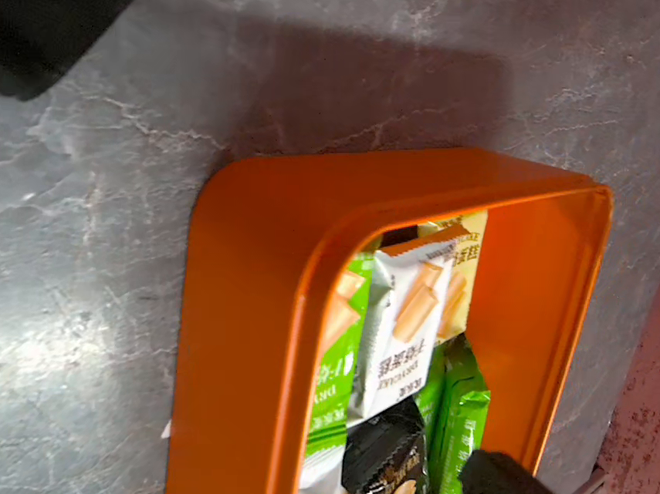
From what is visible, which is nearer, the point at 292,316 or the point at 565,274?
the point at 292,316

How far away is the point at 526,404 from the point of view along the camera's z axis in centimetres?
30.8

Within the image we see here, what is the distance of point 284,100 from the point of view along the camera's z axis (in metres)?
0.179

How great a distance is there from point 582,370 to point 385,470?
36.9 cm

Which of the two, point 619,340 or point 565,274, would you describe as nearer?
point 565,274

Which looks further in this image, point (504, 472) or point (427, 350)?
point (427, 350)

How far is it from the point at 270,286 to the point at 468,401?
0.168 meters

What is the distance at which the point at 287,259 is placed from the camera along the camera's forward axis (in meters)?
0.140

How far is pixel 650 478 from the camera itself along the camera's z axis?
0.726 meters

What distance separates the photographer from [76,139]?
128mm

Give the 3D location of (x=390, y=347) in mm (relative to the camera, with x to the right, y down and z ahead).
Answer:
(20, 35, 215)

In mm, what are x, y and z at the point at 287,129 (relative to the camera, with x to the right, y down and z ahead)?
(-16, -40, 185)

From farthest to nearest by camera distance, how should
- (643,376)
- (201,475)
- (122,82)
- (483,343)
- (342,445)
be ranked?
(643,376)
(483,343)
(342,445)
(201,475)
(122,82)

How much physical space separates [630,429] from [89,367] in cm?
72.8

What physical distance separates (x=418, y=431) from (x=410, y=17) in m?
0.165

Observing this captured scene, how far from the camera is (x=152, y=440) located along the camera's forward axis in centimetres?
18.7

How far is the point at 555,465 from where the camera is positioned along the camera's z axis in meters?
0.590

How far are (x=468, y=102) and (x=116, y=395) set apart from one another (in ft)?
0.656

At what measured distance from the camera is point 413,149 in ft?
0.800

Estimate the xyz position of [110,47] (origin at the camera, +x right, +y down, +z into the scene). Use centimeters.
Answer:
(-5.9, -5.0, 12.7)

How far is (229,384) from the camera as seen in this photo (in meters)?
0.160

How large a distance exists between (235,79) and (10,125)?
0.232ft

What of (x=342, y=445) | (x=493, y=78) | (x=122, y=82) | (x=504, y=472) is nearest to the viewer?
(x=504, y=472)
